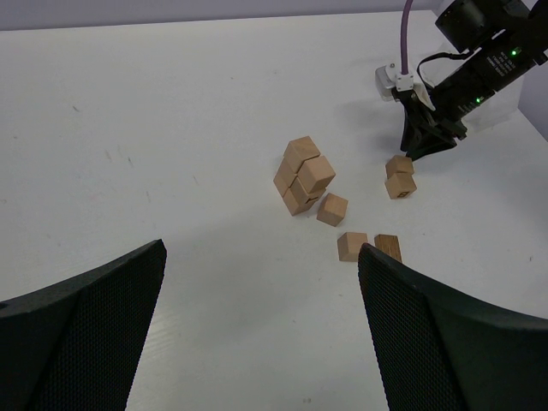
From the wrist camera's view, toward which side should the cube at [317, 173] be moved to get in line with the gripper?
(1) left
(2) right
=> (1) left
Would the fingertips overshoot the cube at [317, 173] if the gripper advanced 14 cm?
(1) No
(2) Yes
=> (1) No
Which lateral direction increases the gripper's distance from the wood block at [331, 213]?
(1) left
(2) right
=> (1) left
